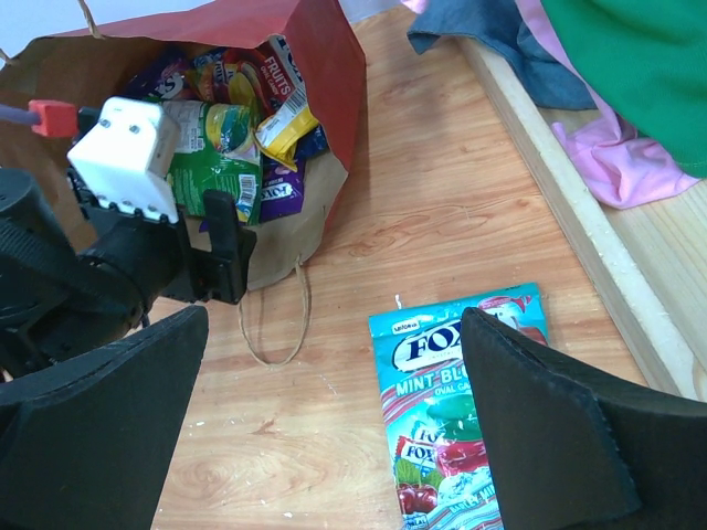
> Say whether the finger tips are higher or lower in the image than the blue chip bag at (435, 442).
Higher
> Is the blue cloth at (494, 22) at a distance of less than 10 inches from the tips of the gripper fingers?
No
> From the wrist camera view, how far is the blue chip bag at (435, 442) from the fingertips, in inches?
7 inches
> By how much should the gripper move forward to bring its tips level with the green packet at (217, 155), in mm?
300 millimeters
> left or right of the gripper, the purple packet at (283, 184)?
Left
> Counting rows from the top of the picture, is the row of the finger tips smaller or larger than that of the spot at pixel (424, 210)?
Larger
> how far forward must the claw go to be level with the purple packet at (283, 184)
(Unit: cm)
29 centimeters
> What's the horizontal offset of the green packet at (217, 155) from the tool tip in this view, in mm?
Left 136 millimeters
